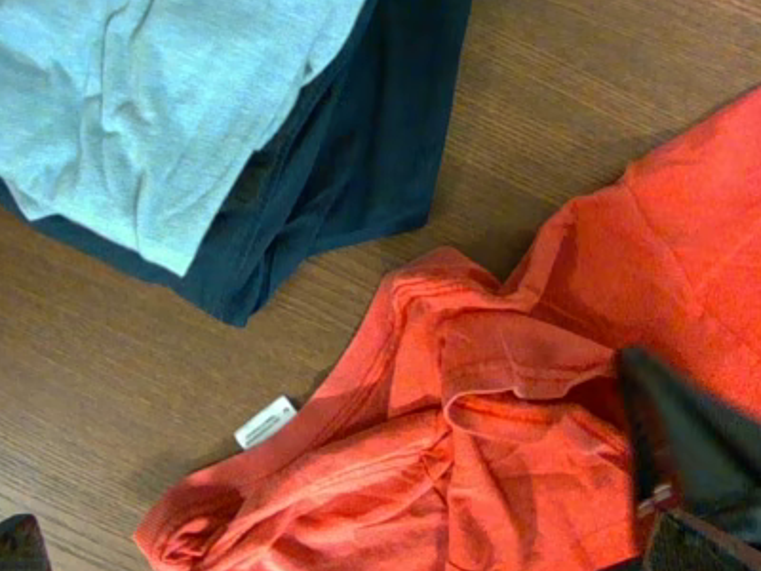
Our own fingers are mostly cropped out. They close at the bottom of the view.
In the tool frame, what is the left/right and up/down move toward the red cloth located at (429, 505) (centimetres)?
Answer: right 3.8 centimetres, down 14.1 centimetres
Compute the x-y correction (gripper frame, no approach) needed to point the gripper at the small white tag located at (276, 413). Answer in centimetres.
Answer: left 3.8 centimetres, down 10.6 centimetres
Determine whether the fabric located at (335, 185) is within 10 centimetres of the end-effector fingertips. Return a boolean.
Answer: false
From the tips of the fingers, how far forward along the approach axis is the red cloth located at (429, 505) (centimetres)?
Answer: about 16.5 centimetres
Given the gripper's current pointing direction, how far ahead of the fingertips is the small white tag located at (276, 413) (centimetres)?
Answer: about 19.2 centimetres
